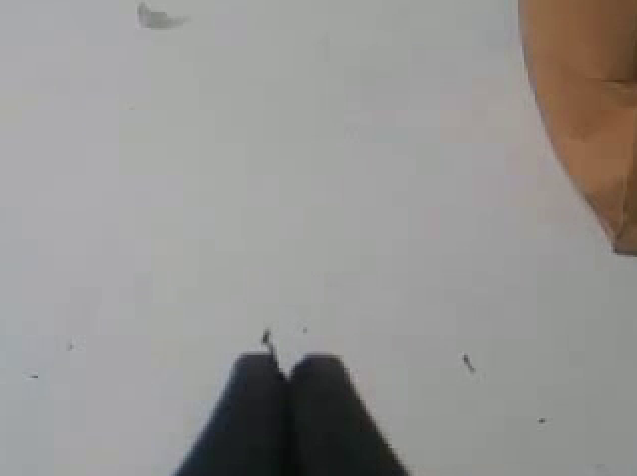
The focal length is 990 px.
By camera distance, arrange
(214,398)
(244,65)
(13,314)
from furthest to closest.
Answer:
(244,65) → (13,314) → (214,398)

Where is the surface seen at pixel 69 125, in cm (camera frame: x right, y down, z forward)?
(-11.9, -5.4, 46.5)

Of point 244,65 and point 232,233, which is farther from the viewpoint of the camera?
point 244,65

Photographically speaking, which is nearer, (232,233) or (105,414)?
(105,414)

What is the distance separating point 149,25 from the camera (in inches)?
21.10

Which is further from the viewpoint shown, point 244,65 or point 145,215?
point 244,65

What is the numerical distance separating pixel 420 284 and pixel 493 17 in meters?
0.211

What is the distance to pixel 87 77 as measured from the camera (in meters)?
0.497

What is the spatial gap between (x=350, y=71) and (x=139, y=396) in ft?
0.741

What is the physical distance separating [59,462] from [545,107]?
253 mm

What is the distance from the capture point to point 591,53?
0.372 m

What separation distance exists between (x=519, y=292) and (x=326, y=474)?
0.954ft

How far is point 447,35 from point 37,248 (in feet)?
0.800

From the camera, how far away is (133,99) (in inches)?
18.92

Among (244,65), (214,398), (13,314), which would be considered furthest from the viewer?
(244,65)

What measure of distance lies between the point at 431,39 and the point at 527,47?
70mm

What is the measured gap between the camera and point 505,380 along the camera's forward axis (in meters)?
0.339

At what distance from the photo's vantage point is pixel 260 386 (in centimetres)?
11.2

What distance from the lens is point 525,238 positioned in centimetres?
39.6

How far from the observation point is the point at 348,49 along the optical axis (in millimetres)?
511

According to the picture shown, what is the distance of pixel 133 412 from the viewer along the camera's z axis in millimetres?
329

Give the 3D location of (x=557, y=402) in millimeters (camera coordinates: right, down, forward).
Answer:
(77, 53, 332)

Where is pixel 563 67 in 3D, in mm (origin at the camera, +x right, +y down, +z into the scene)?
(98, -69, 399)
